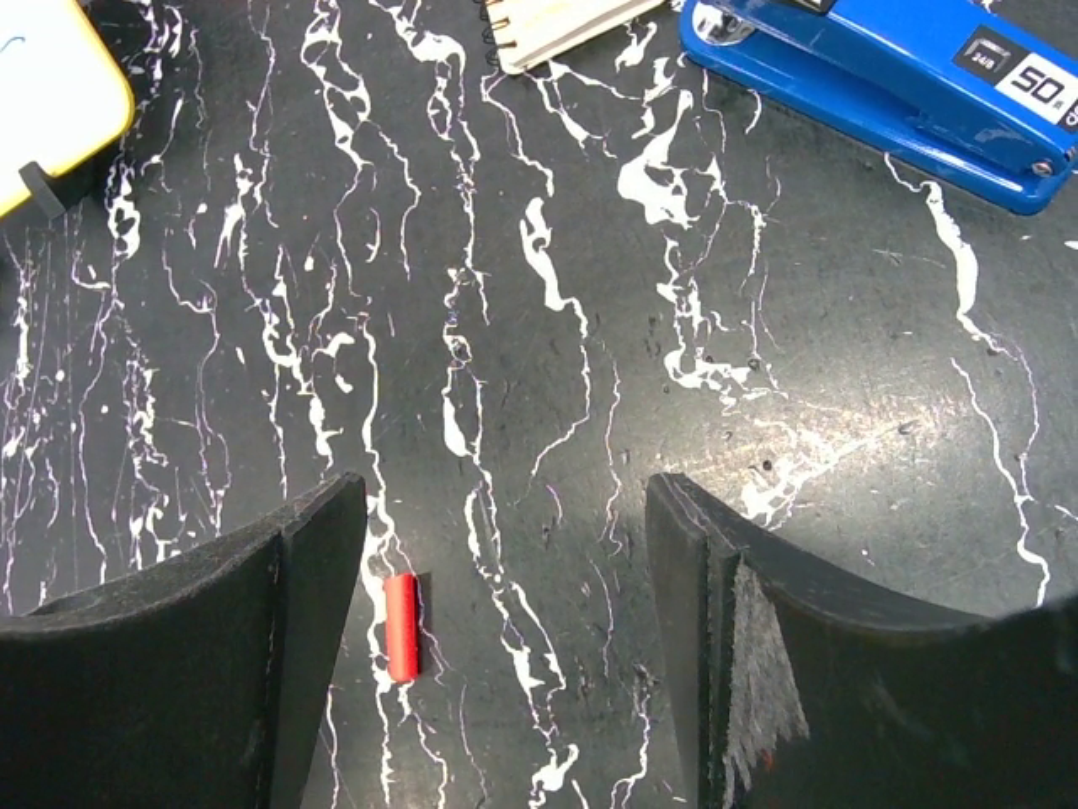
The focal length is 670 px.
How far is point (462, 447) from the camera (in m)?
0.281
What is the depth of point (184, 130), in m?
0.382
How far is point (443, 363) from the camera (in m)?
0.291
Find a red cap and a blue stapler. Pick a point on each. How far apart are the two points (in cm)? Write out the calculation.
Red cap: pixel (400, 626), depth ≈ 26.8 cm
Blue stapler: pixel (893, 68), depth ≈ 20.1 cm
Difference in the image plane ≈ 25.3 cm
Depth difference = 26.8 - 20.1 = 6.7 cm
Distance = √(difference in the image plane² + depth difference²) = √(25.3² + 6.7²) = 26.2 cm
